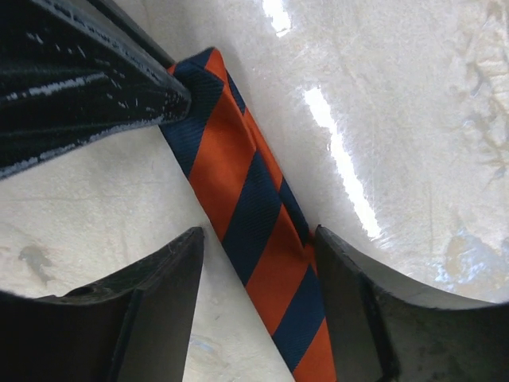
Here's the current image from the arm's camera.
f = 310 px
Q1. Is the orange-and-dark-blue diagonally striped fabric necktie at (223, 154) at a distance of less than 0.021 m from the tips of the gripper fingers? Yes or no?
A1. no

